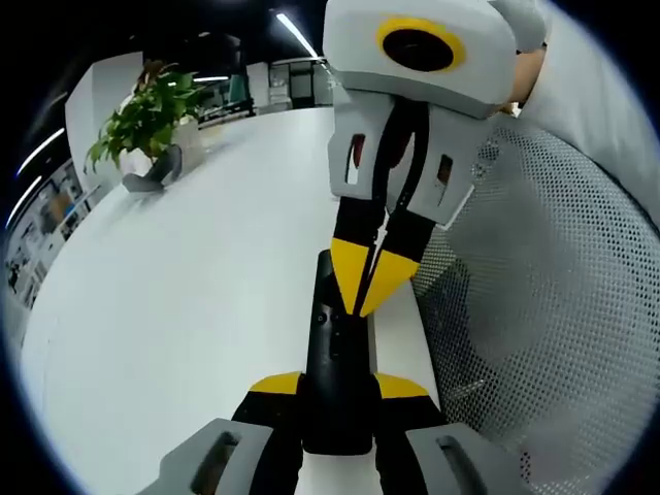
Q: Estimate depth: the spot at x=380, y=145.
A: about 0.094 metres
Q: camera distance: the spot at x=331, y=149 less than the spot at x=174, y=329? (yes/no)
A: yes
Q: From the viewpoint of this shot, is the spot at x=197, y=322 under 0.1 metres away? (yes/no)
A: no
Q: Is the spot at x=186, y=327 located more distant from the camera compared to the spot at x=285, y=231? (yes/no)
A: no
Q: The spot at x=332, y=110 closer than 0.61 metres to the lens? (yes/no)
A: no
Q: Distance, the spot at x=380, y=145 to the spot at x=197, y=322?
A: about 0.182 metres
